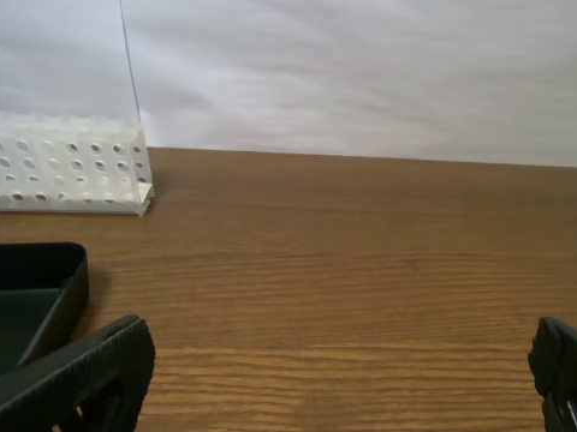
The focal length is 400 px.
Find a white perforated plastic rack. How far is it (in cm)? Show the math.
Pixel: (42, 162)
Edge pixels: (54, 210), (56, 116)
Span in the image = sqrt((56 - 54)^2 + (210 - 116)^2) = 94 px
Real span: about 10.0 cm
Distance from the camera = focal length * real span / span in the image = 400 * 10.0 / 94 = 42.6 cm
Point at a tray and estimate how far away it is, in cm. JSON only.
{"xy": [23, 281], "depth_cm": 32.0}
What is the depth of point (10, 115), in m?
0.410
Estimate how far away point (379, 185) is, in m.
0.561
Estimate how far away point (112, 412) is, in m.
0.085
